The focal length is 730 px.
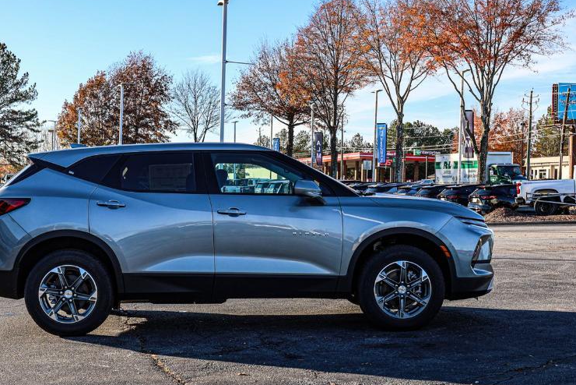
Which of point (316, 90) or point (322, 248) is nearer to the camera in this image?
point (322, 248)

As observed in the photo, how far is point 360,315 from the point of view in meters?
7.79

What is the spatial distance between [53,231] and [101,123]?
5951cm

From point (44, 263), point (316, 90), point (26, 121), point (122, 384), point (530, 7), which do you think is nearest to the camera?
point (122, 384)

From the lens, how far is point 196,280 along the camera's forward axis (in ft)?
21.1

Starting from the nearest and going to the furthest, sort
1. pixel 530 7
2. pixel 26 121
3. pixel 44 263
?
pixel 44 263, pixel 530 7, pixel 26 121

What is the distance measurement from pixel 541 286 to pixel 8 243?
6.91 m

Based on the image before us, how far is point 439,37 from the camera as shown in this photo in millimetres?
32328

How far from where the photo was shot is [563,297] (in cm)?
893

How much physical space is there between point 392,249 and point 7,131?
72756mm

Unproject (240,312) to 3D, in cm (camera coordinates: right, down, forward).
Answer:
(-51, 131, 784)

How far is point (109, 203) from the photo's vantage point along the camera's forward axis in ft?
21.2

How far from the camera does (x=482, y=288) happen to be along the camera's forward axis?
6991mm

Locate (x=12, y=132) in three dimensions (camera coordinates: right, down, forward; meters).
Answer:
(-28.34, -6.21, 73.37)

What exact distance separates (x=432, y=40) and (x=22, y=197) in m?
28.2

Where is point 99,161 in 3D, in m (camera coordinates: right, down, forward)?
(-1.76, -0.29, 6.68)

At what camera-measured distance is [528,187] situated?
31650 mm

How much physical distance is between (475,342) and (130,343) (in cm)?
301

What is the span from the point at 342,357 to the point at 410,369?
2.05ft

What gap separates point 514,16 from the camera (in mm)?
31109

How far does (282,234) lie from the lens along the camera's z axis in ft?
21.5

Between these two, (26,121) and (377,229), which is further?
(26,121)

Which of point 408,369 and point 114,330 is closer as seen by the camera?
point 408,369
